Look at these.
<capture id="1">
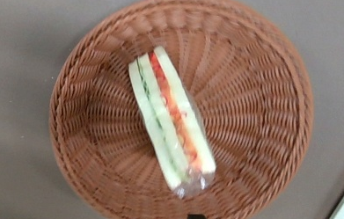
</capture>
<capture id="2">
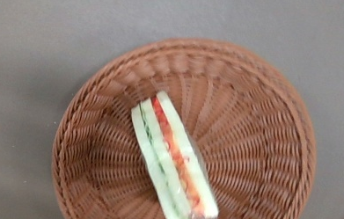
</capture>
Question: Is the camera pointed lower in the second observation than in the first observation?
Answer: no

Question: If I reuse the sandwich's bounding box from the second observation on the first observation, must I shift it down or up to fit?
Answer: up

